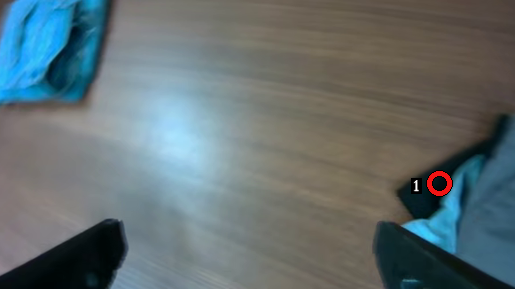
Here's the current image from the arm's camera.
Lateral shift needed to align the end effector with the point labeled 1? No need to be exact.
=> right: 8 inches
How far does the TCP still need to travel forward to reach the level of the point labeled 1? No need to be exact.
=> 8 inches
